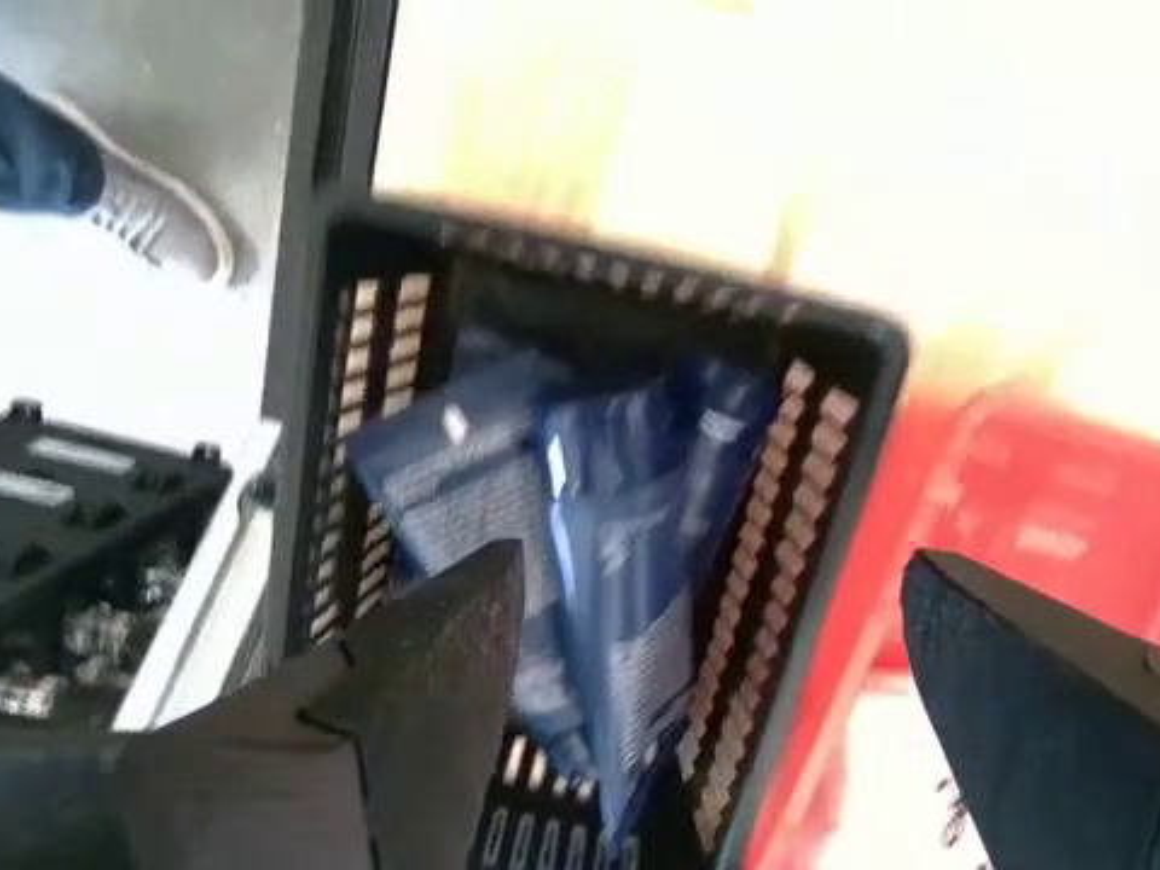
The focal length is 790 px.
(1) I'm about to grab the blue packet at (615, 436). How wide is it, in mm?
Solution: Roughly 29 millimeters.
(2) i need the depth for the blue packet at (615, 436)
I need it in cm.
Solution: The camera is 16.0 centimeters from the blue packet at (615, 436).
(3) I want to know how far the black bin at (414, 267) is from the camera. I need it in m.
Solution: I'd estimate 0.170 meters.
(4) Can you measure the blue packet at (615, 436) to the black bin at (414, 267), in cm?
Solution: The distance is about 5.8 centimeters.
